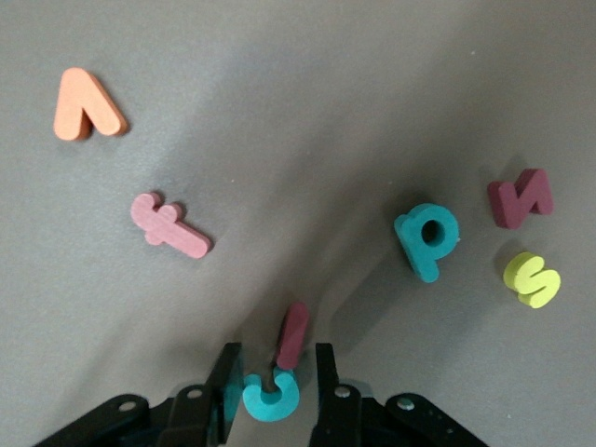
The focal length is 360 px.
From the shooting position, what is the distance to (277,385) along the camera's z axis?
161 mm

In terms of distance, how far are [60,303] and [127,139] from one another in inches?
2.80

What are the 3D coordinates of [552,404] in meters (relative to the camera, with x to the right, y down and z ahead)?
(0.130, 0.091, 0.184)

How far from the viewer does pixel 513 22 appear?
151mm

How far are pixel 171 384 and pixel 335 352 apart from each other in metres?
0.073

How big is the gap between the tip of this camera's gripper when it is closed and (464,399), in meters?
0.094

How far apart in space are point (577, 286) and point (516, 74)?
10.6cm

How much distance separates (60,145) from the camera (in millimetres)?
135

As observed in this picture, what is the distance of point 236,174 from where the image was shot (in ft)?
0.477

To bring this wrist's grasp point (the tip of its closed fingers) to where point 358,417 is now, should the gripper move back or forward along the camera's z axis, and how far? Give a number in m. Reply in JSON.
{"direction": "back", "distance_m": 0.062}

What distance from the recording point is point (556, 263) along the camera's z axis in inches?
6.78

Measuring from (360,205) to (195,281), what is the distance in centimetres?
7.7

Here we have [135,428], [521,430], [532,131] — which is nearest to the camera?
[135,428]

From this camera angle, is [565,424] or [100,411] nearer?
[100,411]

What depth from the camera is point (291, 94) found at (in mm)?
143

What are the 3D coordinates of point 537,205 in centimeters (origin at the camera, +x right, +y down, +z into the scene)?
(10.5, -1.0, 15.9)

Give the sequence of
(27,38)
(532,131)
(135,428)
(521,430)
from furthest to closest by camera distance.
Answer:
(521,430)
(532,131)
(27,38)
(135,428)

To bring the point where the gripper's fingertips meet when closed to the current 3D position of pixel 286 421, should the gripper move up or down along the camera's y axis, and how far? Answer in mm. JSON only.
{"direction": "down", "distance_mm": 27}

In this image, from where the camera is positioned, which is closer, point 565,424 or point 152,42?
point 152,42

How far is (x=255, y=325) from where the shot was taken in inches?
6.15

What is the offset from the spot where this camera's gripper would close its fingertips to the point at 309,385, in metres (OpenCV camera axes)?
(0.014, 0.010, 0.000)

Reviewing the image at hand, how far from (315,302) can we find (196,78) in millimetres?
103

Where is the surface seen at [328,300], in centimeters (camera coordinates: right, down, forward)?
(1.2, 3.2, 15.9)

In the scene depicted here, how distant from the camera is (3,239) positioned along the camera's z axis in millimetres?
137

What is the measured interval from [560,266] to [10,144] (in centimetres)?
24.1

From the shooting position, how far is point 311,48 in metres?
0.142

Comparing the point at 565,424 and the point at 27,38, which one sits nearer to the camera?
the point at 27,38
